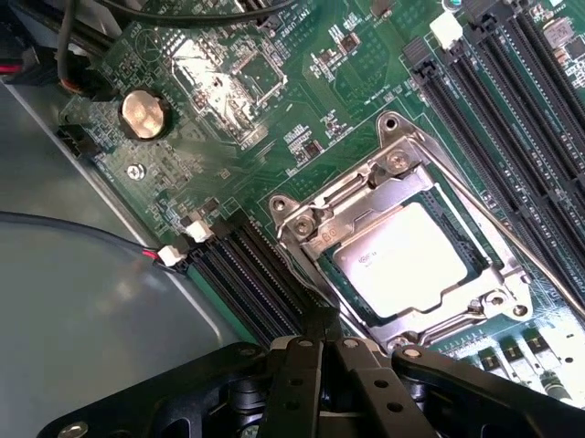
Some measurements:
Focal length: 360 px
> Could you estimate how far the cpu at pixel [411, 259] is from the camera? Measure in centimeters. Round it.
14 centimeters
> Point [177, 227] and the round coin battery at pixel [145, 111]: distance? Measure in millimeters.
55 millimeters
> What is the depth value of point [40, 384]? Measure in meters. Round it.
0.11 meters
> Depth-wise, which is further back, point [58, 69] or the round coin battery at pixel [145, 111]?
the round coin battery at pixel [145, 111]
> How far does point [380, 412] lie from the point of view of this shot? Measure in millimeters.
74 millimeters
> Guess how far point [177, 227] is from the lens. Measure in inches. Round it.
7 inches
